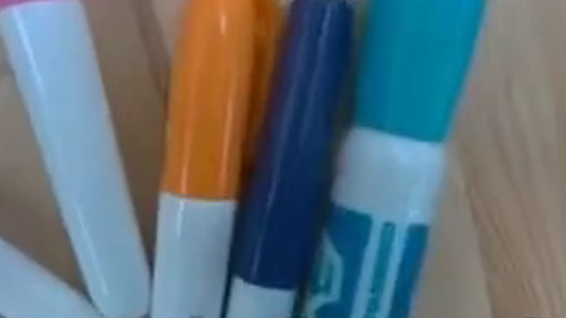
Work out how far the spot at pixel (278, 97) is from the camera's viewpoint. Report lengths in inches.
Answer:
4.4in
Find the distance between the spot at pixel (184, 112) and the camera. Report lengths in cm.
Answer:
11.1cm
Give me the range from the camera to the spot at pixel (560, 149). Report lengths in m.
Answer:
0.123m
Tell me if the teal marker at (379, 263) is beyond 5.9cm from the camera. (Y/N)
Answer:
Y
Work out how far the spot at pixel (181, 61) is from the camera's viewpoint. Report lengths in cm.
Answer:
11.2cm
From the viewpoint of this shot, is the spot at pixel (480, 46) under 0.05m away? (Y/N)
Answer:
N
